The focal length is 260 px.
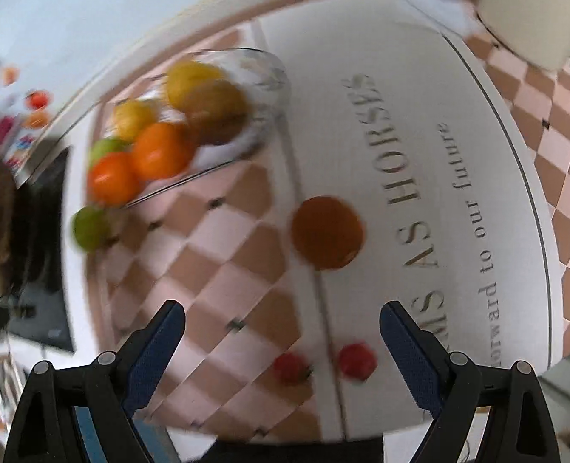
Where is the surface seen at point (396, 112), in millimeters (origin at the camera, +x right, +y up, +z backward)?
(108, 115, -219)

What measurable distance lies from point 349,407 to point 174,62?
0.50m

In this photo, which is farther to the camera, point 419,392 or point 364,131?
point 364,131

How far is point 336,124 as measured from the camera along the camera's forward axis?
0.771ft

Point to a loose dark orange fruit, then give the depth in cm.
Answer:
(328, 232), 18.0 cm

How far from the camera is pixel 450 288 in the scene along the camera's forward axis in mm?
188

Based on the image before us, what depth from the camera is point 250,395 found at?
0.22m

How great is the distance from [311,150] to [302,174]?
0.083ft

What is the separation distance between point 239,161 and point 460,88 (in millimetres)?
252

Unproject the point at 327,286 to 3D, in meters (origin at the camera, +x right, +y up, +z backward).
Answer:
(0.037, -0.046, -0.219)

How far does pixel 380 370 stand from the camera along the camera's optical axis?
0.20m

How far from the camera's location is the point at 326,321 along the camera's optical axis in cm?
21.5

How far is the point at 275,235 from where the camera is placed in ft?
0.78

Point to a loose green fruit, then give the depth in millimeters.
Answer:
(90, 227), 273 millimeters

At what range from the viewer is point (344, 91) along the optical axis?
237 mm

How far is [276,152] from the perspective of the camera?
0.813 ft

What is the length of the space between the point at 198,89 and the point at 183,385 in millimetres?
310

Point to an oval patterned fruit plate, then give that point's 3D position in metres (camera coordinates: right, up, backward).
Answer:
(275, 74), at (-0.009, 0.158, -0.233)

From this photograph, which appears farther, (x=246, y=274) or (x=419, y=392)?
(x=246, y=274)

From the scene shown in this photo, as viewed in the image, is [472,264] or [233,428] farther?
[233,428]
